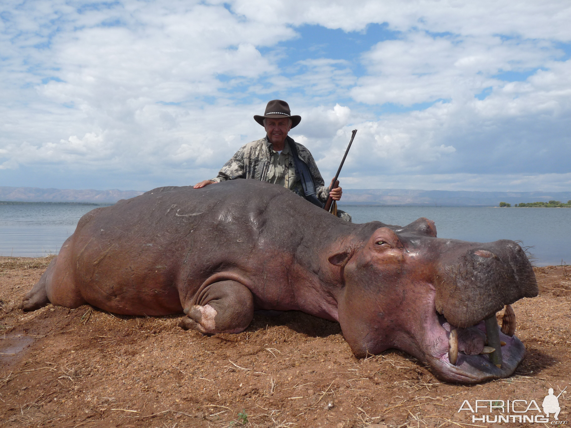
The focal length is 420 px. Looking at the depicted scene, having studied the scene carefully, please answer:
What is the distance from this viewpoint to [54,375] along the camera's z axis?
11.9 feet

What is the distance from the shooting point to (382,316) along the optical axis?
11.4 feet

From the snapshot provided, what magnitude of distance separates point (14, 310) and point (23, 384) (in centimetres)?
259

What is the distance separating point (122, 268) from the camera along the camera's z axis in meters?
4.77

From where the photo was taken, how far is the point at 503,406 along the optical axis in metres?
2.64

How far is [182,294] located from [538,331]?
3705mm

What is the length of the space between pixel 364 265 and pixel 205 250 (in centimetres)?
179

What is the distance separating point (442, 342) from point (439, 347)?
45 millimetres

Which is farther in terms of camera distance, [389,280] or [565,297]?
[565,297]

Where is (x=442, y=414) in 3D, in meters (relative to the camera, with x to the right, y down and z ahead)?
(0.98, 1.25, 2.62)

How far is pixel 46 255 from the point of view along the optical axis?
40.9 ft

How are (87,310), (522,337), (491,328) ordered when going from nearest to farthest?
(491,328) < (522,337) < (87,310)

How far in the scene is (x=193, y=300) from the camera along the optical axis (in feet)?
14.8

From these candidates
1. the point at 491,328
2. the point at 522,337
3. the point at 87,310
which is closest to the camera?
the point at 491,328

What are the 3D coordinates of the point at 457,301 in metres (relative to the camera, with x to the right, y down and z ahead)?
(1.18, 0.60, 2.89)

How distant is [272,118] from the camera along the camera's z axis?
676cm

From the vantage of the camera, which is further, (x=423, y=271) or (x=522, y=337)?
(x=522, y=337)

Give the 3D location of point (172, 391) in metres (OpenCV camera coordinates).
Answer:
(-0.86, 1.36, 3.22)

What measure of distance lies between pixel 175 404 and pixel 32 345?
2354mm

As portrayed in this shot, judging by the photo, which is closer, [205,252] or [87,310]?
[205,252]

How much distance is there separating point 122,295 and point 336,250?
260 cm

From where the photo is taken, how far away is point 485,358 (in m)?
3.09

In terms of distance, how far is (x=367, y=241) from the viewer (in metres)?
3.67
